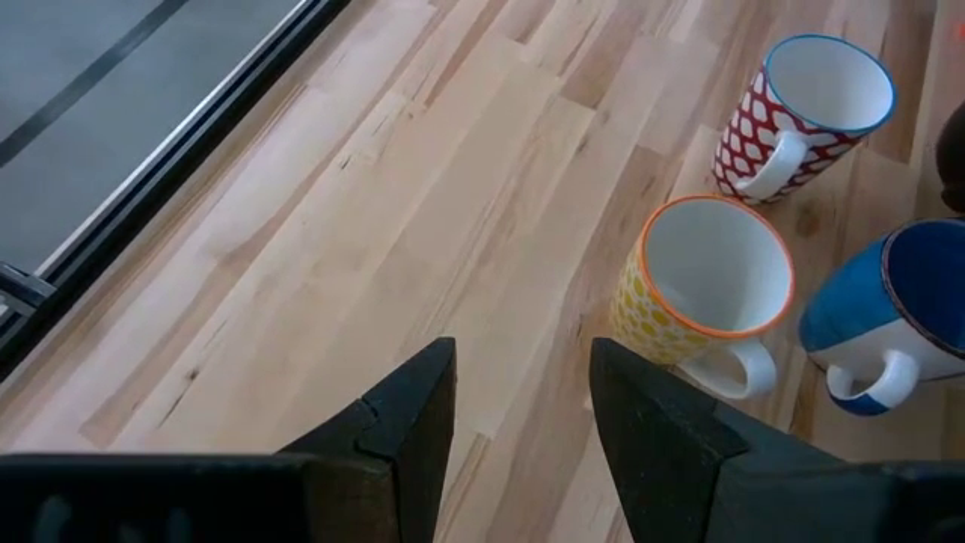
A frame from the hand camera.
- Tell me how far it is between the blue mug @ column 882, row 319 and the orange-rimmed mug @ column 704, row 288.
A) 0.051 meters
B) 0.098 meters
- B)
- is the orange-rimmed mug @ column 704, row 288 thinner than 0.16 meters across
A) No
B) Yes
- B)
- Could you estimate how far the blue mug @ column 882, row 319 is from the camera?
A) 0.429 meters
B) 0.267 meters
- B)
